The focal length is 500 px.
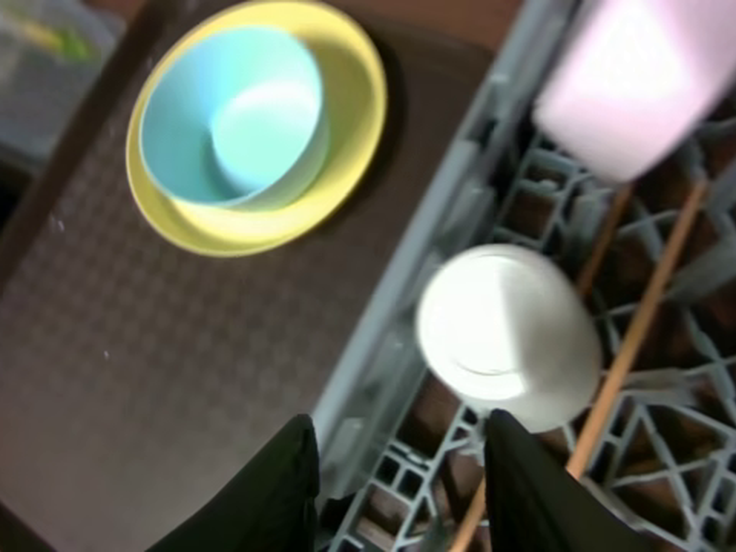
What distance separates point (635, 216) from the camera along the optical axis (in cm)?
24.7

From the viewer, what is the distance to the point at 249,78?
33.8 centimetres

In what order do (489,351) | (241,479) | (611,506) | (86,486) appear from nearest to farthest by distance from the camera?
(241,479)
(489,351)
(611,506)
(86,486)

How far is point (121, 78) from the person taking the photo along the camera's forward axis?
1.286 feet

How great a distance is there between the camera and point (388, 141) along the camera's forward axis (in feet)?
1.04

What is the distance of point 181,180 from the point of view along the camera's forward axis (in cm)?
31.8

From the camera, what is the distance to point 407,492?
254mm

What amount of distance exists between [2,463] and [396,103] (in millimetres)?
356

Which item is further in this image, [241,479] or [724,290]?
[724,290]

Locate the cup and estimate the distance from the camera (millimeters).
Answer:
[508, 333], 169 millimeters

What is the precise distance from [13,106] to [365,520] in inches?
15.39

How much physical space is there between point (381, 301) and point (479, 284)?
0.04m

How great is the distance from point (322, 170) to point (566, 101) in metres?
0.17

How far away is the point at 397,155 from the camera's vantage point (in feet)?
1.03

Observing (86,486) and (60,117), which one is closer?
(86,486)

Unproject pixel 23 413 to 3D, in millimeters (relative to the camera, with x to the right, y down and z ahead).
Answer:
(-234, 93, 348)

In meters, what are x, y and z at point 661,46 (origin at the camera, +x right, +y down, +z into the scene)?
(0.101, -0.079, 0.164)

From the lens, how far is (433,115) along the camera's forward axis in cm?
31.3
